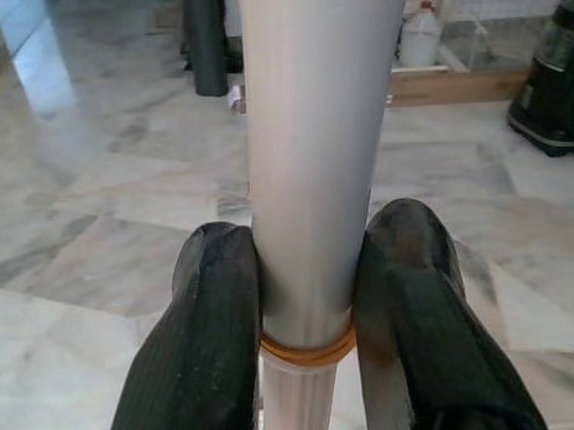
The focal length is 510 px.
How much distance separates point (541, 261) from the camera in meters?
1.108

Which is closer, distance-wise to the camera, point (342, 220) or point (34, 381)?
point (342, 220)

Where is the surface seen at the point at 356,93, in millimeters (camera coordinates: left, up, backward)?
(-9, 16, -68)

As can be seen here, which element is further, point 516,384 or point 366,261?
point 366,261

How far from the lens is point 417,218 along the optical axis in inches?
3.73

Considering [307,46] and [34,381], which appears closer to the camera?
[307,46]

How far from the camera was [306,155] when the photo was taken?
0.072 metres

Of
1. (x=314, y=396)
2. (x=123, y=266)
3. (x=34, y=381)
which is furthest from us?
(x=123, y=266)

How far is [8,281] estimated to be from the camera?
3.545 ft

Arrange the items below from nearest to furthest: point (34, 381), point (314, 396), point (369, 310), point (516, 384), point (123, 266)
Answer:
1. point (516, 384)
2. point (369, 310)
3. point (314, 396)
4. point (34, 381)
5. point (123, 266)

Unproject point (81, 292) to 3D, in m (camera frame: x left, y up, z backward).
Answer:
(0.444, -0.167, -1.055)

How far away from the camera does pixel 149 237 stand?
1182mm

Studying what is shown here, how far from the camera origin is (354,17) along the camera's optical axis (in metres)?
0.062

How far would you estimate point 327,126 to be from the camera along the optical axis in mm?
69

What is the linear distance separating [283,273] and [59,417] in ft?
3.031

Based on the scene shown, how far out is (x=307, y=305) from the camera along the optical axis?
0.305ft

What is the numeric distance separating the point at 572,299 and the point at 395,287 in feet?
3.631

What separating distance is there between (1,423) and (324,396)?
93.7 centimetres

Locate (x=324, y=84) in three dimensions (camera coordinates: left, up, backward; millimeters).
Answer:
(-5, 17, -66)

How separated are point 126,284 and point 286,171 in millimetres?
1066

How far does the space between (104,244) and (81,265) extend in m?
0.078

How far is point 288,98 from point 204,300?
3.0 centimetres

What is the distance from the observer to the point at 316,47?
6.3 centimetres
